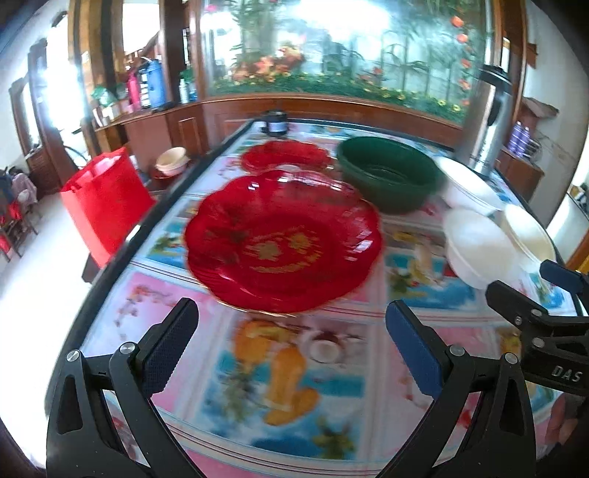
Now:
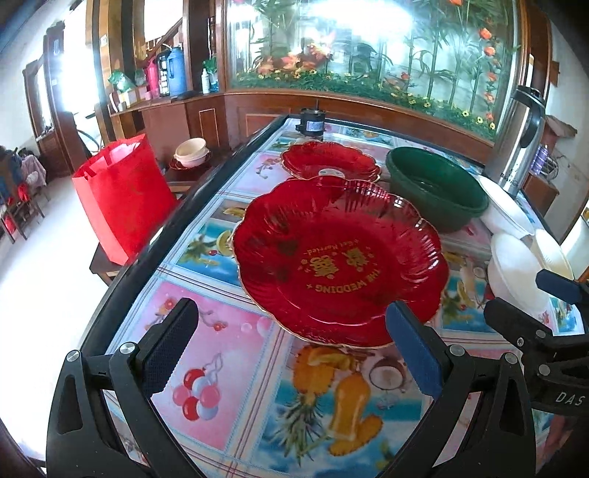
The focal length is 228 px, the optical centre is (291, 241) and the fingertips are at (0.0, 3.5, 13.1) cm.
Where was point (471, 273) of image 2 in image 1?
[428, 251]
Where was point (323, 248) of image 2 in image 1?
[269, 234]
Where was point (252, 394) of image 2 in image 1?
[198, 363]
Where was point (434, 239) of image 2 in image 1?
[373, 219]
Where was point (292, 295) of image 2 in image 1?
[237, 276]
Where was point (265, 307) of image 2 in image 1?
[212, 288]
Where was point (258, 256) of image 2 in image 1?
[208, 245]
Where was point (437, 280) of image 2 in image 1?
[371, 257]
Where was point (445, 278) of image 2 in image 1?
[377, 252]
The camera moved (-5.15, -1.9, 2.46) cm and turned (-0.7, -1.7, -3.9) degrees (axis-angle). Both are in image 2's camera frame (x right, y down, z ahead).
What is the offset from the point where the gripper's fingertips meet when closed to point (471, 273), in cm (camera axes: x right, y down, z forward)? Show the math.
In image 1: (428, 251)
Lens distortion: too large to triangulate
Depth by eye ≈ 22.2 cm
Right of the camera ≈ 23.0 cm
Down from the camera ≈ 4.1 cm
Offset = (right, down, depth) − fingertips = (23.0, 4.1, 22.2) − (0.0, 3.5, 13.1) = (23.0, 0.6, 9.1) cm
Is that point where the fingertips would close? no
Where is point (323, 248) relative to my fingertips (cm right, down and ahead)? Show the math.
In image 1: (269, 234)
Lens distortion: small
Corrected for the turn = (269, 234) rotated by (0.7, 1.7, 3.9) degrees = (276, 230)
Shift in x = 276 − 323 = -47 px
Pixels from centre = 276 − 291 = -15 px
Depth = (focal length × move right − pixels from centre × move ahead) ÷ shift = (228 × (-5.15) − (-15) × 2.46) ÷ (-47) = (-1174.2 − (-36.9)) ÷ (-47) = -1137.3 ÷ (-47) = 24.2 cm
Right of the camera = (x − centre x) × depth ÷ focal length = (323 − 291) × 24.2 ÷ 228 = 3.4 cm
Down from the camera = (y − centre y) × depth ÷ focal length = (248 − 241) × 24.2 ÷ 228 = 0.7 cm
Offset = (right, down, depth) − fingertips = (3.4, 0.7, 24.2) − (0.0, 3.5, 13.1) = (3.4, -2.8, 11.1) cm
Is that point where the fingertips would close? no
